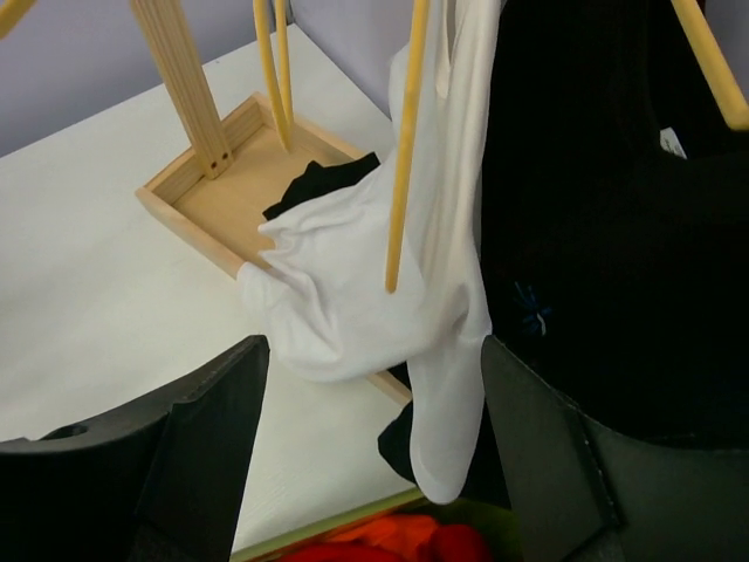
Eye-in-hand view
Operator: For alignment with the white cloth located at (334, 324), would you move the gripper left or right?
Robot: Left
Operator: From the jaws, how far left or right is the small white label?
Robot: Right by 149 millimetres
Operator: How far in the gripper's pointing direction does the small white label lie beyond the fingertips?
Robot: ~121 millimetres
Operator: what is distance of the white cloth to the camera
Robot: ~477 millimetres
